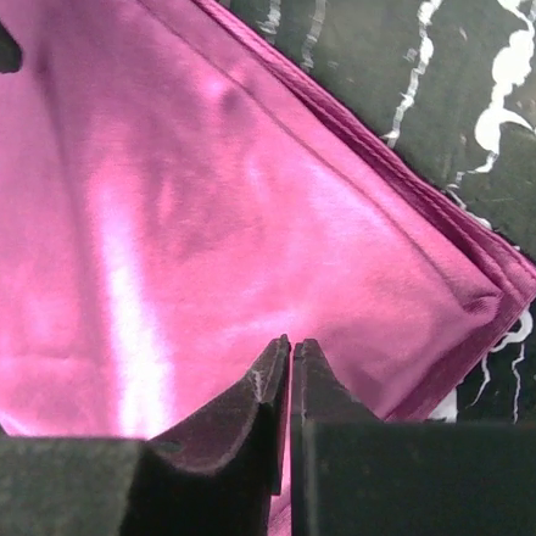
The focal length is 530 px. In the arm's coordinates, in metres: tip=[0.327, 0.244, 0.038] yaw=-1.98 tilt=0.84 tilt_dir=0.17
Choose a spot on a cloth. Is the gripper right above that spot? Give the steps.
Cloth: pixel (199, 221)
Going straight down, the gripper lands at: (327, 331)
Offset right in the picture ≈ -0.052 m
Offset up in the picture ≈ 0.033 m
Picture right, in the arm's axes = (cos(yaw), sin(yaw)) = (cos(-1.98), sin(-1.98)) = (-0.398, -0.917)
Picture up, in the arm's axes = (-sin(yaw), cos(yaw)) = (0.917, -0.398)
Move = offset right · picture right + offset up · picture up = -0.052 · (-0.398, -0.917) + 0.033 · (0.917, -0.398) = (0.051, 0.035) m
Target = tip + move = (0.327, 0.244) + (0.051, 0.035) = (0.378, 0.279) m
Distance to move = √(0.051² + 0.035²) = 0.062 m
Lined up (within 0.02 m)? 0.062 ≥ 0.02, so no
